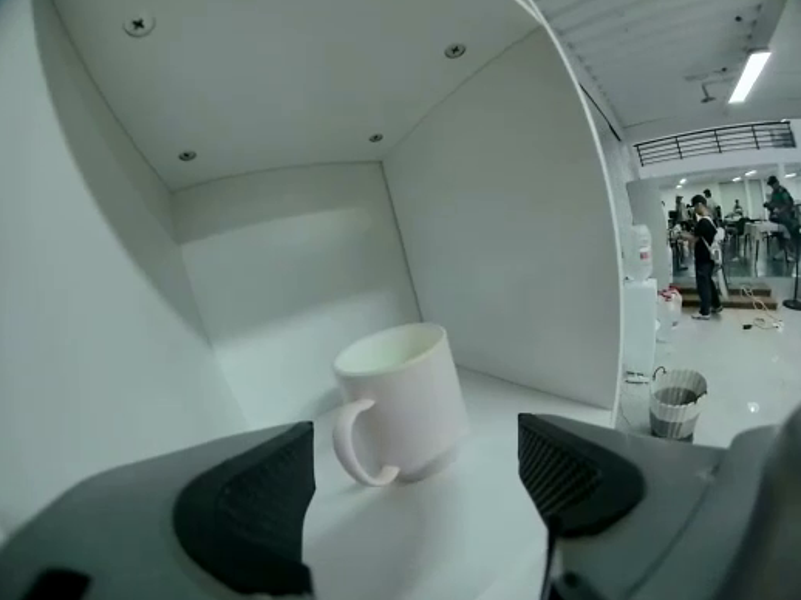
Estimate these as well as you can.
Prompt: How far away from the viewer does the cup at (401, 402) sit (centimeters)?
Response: 12.6

